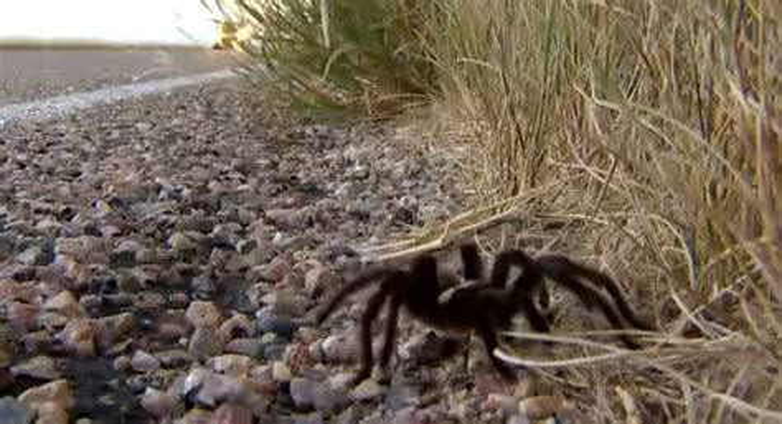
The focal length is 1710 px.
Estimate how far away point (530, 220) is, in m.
0.682
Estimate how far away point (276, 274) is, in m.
0.654
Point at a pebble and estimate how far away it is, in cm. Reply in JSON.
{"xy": [37, 368], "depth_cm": 52.7}
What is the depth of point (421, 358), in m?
0.534
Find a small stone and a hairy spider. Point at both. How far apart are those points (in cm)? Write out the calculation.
Small stone: at (48, 395), depth ≈ 49.9 cm
Hairy spider: at (475, 299), depth ≈ 51.0 cm
Gap in the image plane ≈ 12.8 cm
Depth gap = 51.0 − 49.9 = 1.1 cm
Straight-line distance = √(gap in the image plane² + depth gap²) = √(12.8² + 1.1²) = 12.8 cm
